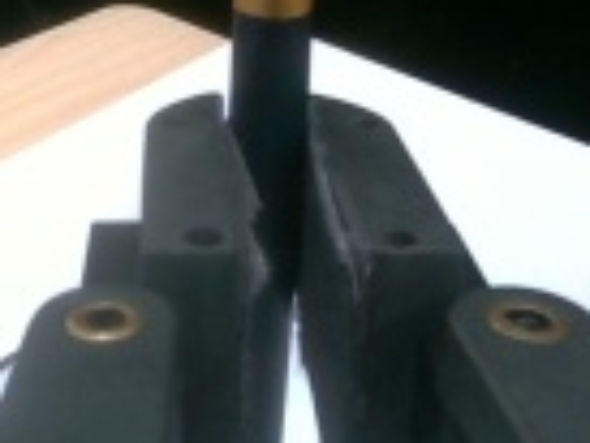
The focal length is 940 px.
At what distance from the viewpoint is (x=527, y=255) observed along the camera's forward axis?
1.309 ft

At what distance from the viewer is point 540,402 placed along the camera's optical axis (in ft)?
0.213

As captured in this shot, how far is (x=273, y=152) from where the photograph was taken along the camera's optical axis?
9.9 cm

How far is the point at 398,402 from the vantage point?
8.2 centimetres

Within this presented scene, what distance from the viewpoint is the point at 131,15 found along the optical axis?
0.565m

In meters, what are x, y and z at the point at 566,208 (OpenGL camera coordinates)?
(0.119, 0.007, -0.436)

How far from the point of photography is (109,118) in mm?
423

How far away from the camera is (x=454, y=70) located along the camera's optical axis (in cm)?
113.5

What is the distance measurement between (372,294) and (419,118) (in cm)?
41.1

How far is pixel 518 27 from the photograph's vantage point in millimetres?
1076

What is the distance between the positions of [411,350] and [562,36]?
1041 mm

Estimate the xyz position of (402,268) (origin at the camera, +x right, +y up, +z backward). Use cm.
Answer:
(0.8, -0.4, -7.8)

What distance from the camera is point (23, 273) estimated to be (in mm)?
324

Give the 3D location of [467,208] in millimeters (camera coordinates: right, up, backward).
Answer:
(73, 7, -418)
